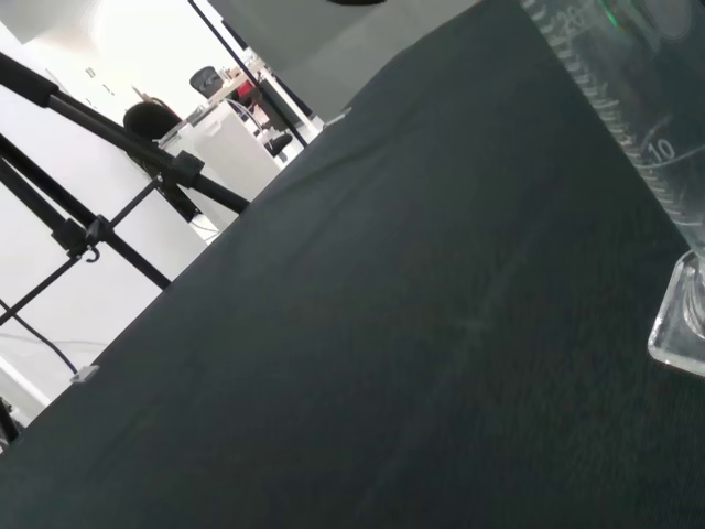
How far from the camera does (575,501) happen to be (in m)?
0.165

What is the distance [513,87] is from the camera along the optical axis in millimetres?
467

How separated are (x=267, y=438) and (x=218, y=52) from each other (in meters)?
5.012

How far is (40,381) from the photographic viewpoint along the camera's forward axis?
2.486 meters

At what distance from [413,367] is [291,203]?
39.0 cm

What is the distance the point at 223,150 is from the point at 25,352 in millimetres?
1165

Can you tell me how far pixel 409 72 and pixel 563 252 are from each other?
0.555 meters

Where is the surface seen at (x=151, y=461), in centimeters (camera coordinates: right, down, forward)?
(-10.7, 10.3, 35.6)

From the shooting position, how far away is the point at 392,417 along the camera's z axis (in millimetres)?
243

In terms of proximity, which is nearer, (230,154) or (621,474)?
(621,474)

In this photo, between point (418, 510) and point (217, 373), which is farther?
point (217, 373)

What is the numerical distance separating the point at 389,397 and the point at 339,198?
11.61 inches

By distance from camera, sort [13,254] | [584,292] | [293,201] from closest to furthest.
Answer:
1. [584,292]
2. [293,201]
3. [13,254]

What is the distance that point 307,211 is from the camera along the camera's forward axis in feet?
1.857

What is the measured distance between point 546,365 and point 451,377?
0.128ft

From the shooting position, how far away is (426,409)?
0.767 ft

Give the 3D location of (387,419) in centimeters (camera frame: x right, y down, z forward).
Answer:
(1.1, 5.6, 24.4)

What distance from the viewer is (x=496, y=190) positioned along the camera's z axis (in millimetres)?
346

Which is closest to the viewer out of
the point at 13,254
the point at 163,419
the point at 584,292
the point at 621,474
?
the point at 621,474

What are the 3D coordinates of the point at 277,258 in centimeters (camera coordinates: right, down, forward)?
(-6.0, -0.5, 50.9)

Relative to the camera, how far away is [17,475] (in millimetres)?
496

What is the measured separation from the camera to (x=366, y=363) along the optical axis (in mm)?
288
